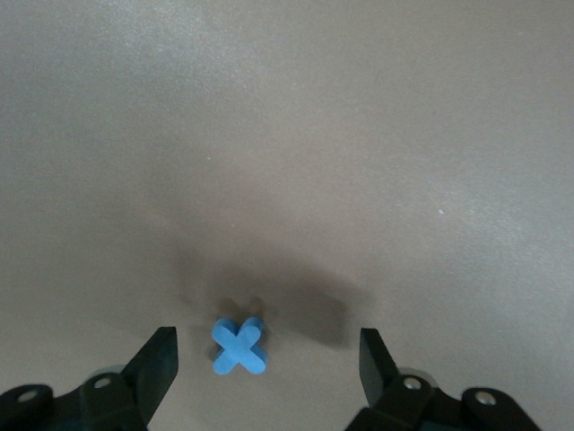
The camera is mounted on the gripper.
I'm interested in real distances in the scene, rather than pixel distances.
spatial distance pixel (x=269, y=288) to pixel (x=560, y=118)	14.2 centimetres.
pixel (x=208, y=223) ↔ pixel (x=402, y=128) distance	9.2 centimetres.
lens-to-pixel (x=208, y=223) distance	15.3 centimetres.
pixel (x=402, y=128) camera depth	14.4 centimetres.
